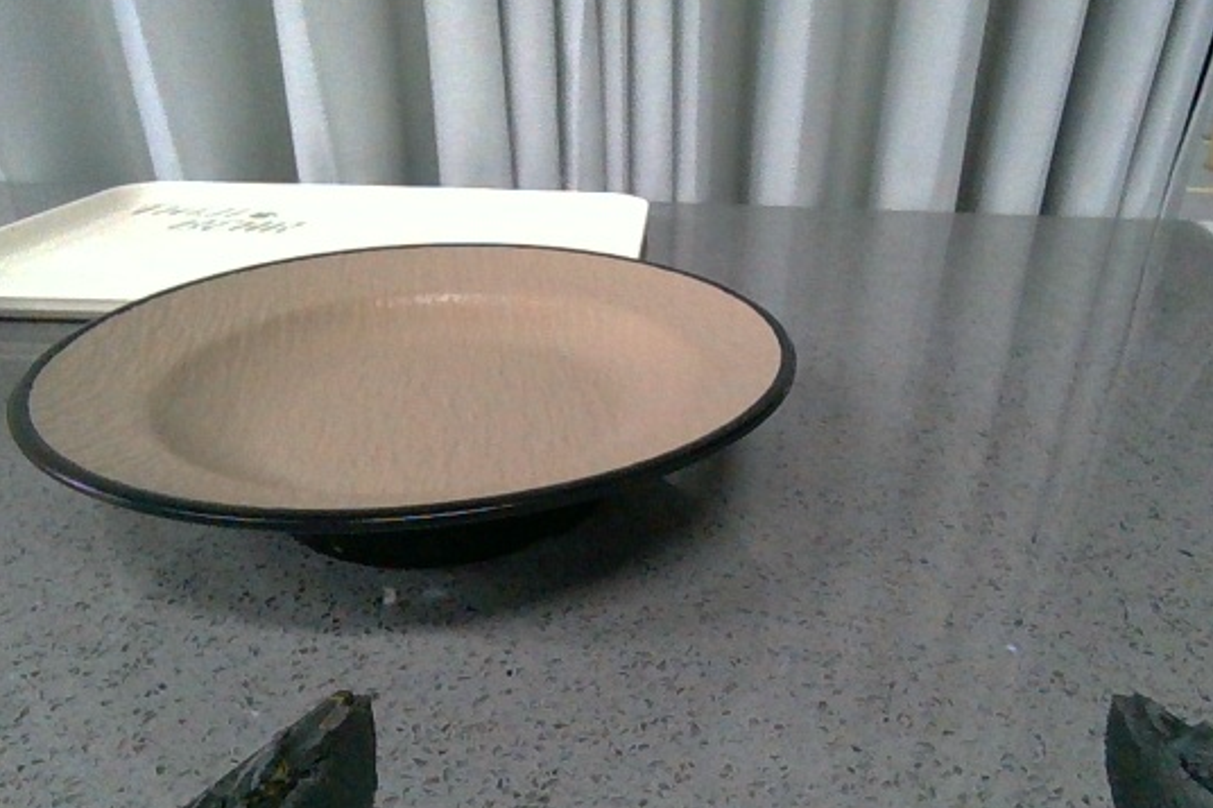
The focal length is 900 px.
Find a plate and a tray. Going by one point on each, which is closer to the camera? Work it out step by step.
Plate: pixel (401, 372), depth ≈ 32.2 cm
Tray: pixel (261, 234), depth ≈ 60.4 cm
Comparison: 32.2 < 60.4
Answer: plate
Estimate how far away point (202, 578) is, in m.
0.249
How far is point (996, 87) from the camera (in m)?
0.668
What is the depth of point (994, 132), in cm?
68.4
